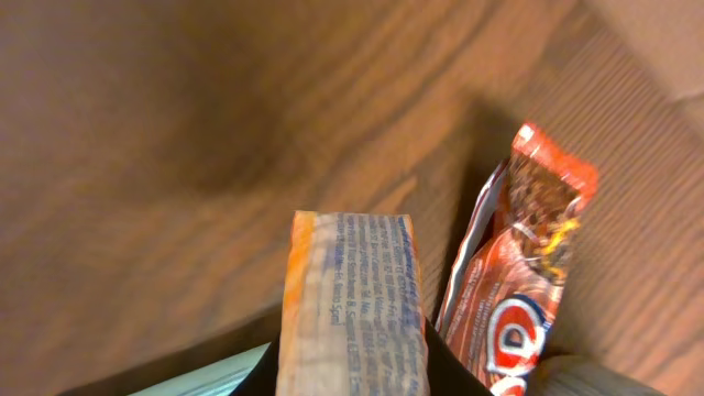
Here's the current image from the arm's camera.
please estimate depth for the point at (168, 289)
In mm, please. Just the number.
170

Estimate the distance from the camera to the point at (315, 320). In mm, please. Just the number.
63

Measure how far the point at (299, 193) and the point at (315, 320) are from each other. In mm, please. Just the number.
125

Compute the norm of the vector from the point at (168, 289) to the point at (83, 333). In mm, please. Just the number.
41

